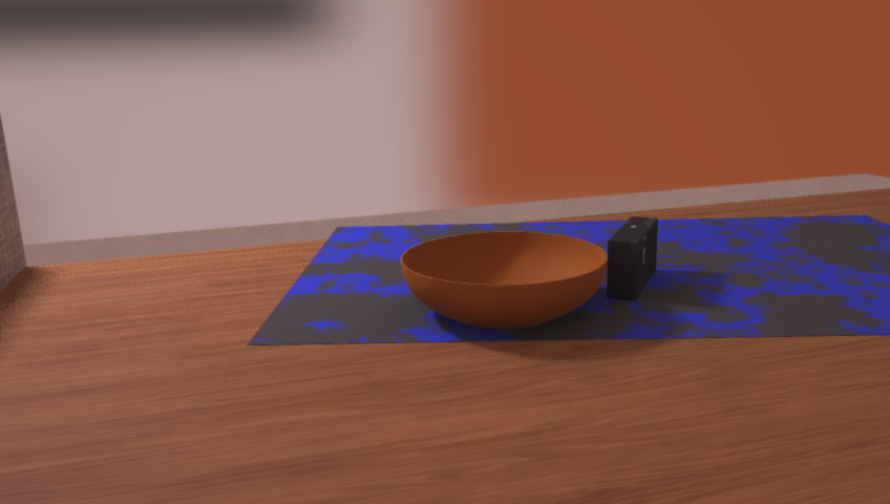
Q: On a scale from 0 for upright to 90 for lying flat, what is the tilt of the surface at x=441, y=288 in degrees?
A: 6°.
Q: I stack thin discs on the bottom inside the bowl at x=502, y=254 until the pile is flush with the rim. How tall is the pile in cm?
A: 4.4 centimetres.
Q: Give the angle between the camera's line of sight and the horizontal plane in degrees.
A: 15°.
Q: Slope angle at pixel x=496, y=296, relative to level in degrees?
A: 81°.
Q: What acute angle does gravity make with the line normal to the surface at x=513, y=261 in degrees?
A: 51°.
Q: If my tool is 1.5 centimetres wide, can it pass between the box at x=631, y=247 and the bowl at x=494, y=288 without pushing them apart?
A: No.
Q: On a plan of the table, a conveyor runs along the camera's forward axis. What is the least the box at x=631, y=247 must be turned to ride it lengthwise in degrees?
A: 25°.
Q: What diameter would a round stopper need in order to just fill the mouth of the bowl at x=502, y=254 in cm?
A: 16.4 centimetres.
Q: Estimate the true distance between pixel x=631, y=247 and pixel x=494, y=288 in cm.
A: 15.2 centimetres.
